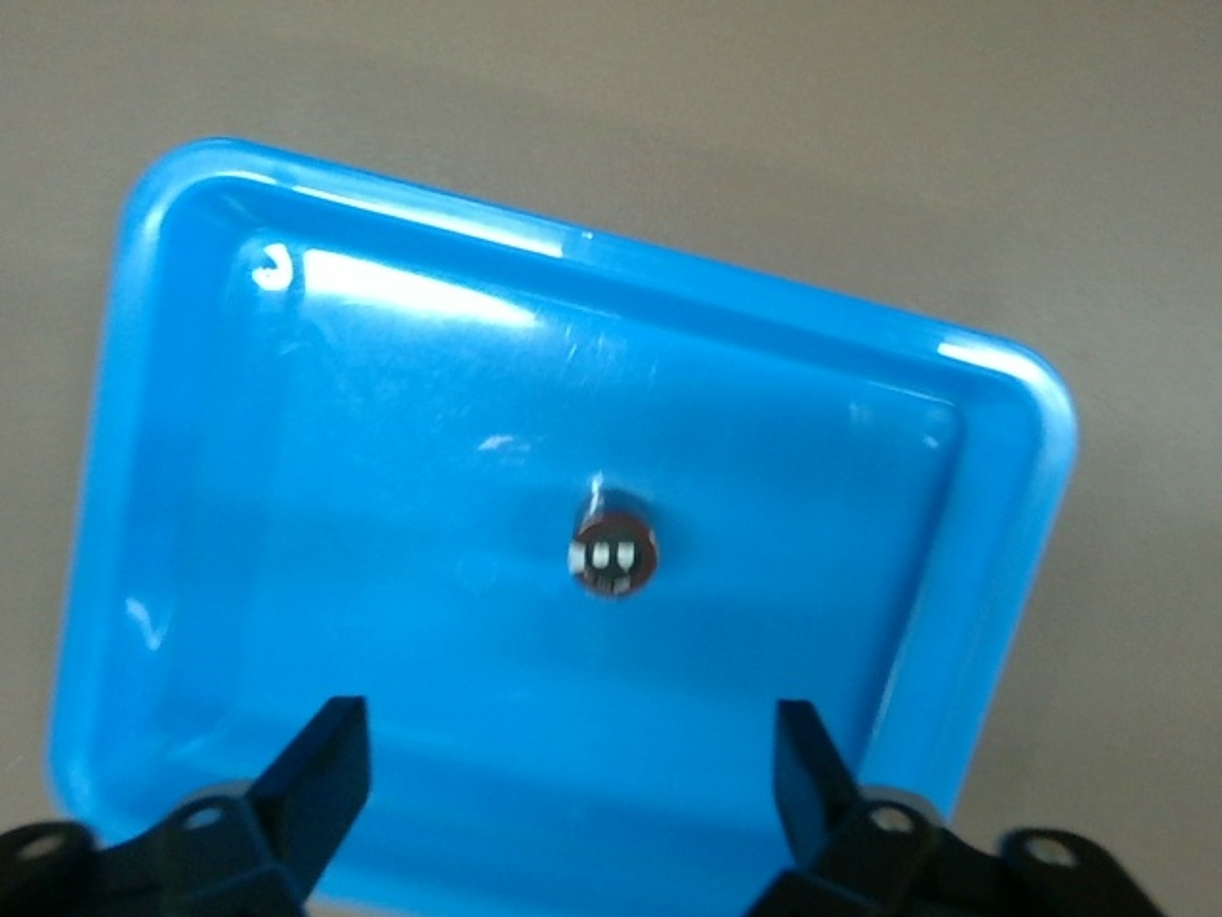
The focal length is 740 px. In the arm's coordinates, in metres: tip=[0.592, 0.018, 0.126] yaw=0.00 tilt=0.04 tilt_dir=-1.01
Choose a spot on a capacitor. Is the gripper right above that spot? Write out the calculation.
Capacitor: pixel (615, 554)
Spot straight below the gripper: (584, 589)
Gap right in the image ~ 0.012 m
Gap up in the image ~ 0.023 m
Image right, in the arm's axes = (cos(yaw), sin(yaw)) = (cos(0.00), sin(0.00)) = (1.000, 0.000)
Image up, in the arm's axes = (-sin(yaw), cos(yaw)) = (0.000, 1.000)
Move = gap right * image right + gap up * image up = 0.012 * (1.000, 0.000) + 0.023 * (0.000, 1.000) = (0.012, 0.023) m
New position = tip + move = (0.592, 0.018) + (0.012, 0.023) = (0.604, 0.041) m
Length of the move = sqrt(0.012**2 + 0.023**2) = 0.026 m
Lined up (within 0.02 m)? 0.026 >= 0.02, so no
